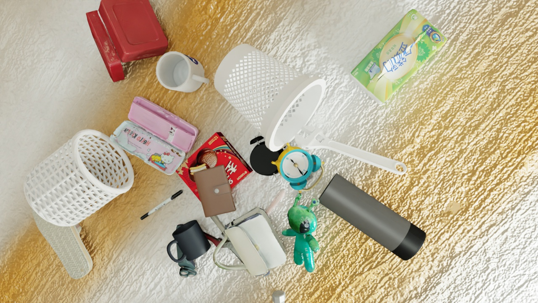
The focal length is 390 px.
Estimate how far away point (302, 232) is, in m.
0.903
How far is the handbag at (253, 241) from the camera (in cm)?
95.9
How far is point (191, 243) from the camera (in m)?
0.949
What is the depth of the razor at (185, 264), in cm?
103.6
